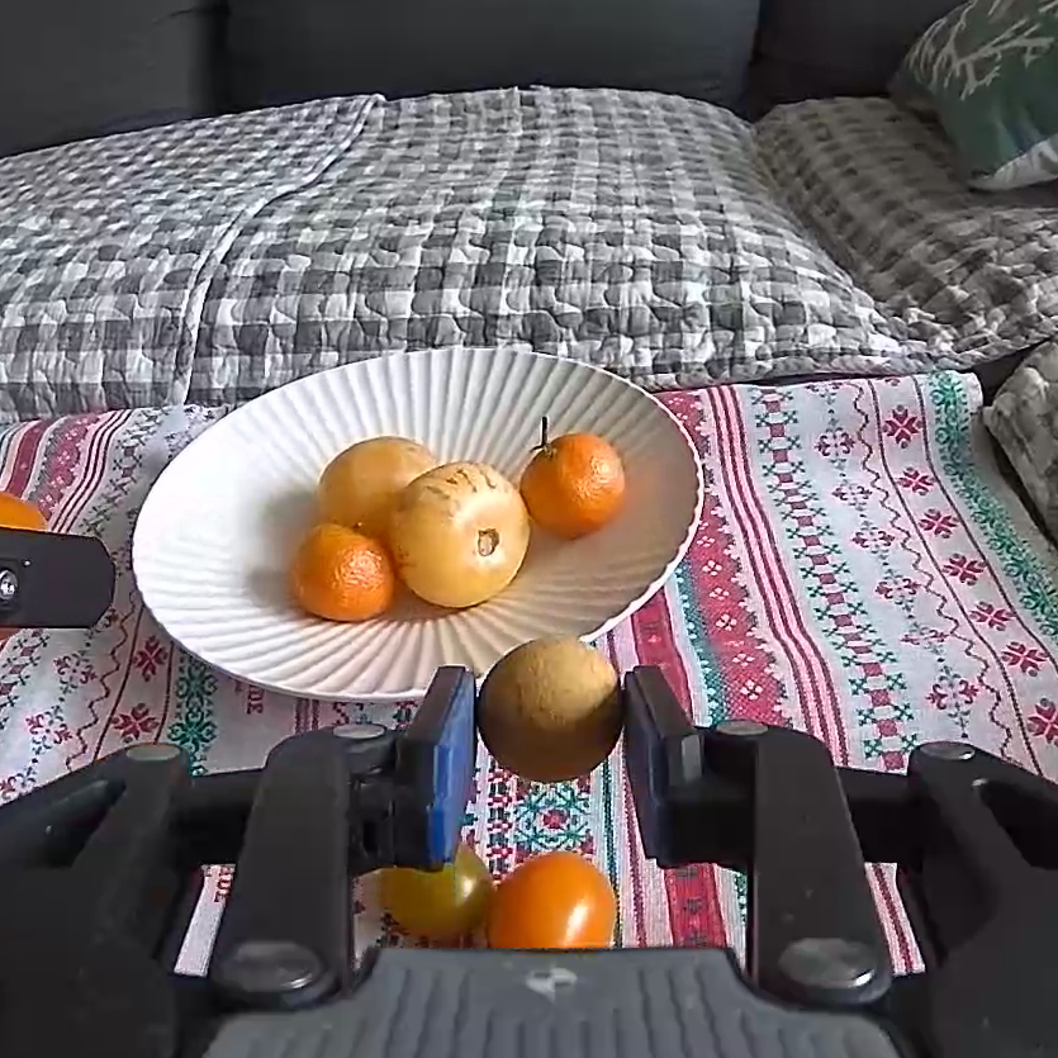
The physical width of the tan round fruit at (460, 521) comes out to five centimetres.
Measured point to point, the textured blanket at (868, 591) and the tan round fruit at (460, 521) are fifteen centimetres apart.
Between the green tomato at (439, 905) and the plate at (227, 509), the one closer to the camera is the green tomato.
In camera coordinates, the textured blanket at (868, 591) has a depth of thirty-four centimetres.
